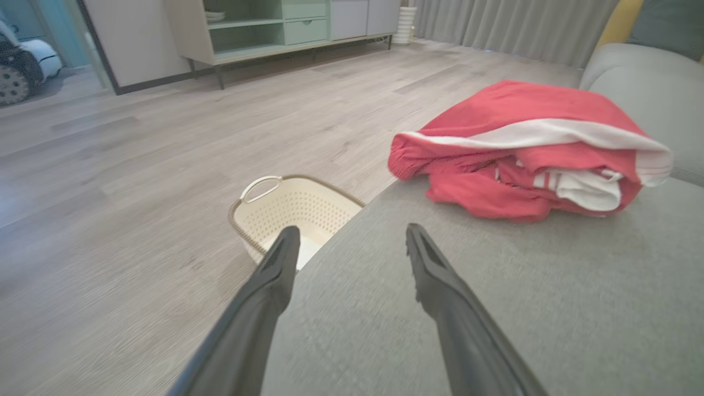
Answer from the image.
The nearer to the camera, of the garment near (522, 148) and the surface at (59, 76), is the garment near (522, 148).
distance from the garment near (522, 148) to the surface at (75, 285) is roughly 891 mm
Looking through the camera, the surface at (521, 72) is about 2336 mm away.
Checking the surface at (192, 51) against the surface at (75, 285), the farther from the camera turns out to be the surface at (192, 51).
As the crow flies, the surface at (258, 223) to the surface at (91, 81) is 2037 mm.
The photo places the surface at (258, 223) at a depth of 681 mm.
